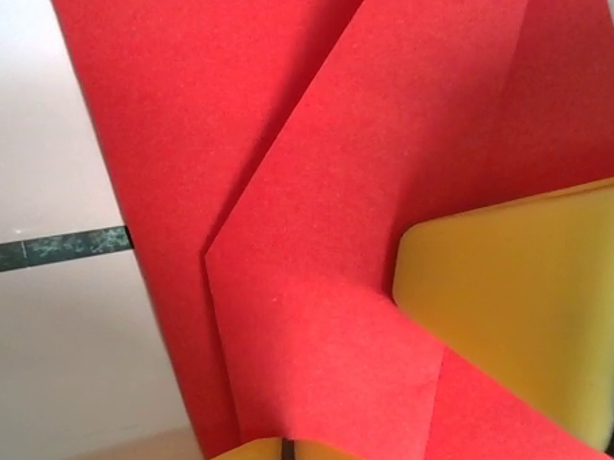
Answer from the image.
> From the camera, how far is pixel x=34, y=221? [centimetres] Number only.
7.8
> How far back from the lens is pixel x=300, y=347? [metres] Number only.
0.101
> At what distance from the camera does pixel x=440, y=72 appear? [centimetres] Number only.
11.1
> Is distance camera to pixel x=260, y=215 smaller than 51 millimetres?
Nope.
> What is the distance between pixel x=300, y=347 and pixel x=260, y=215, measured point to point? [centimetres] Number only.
2.6
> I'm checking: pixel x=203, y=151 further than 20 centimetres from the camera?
Nope.
